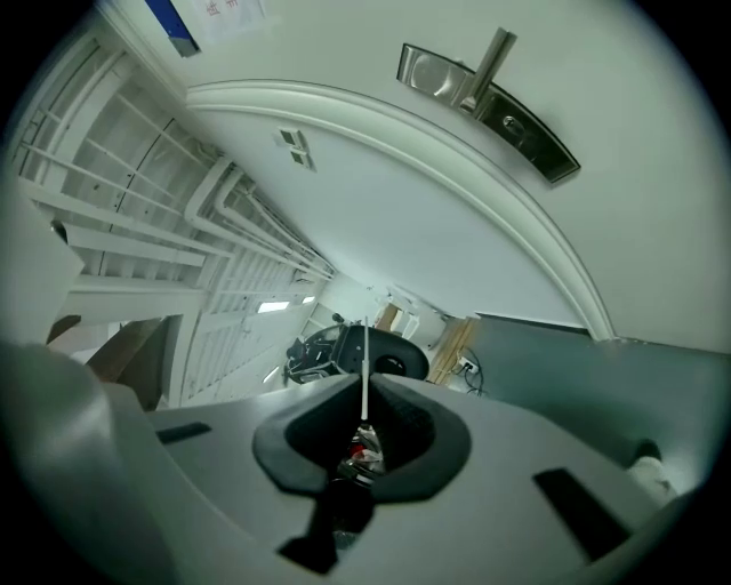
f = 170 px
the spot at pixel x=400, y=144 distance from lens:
11.9 in
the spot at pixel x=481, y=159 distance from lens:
9.7 in
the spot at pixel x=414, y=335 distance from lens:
87.4 in
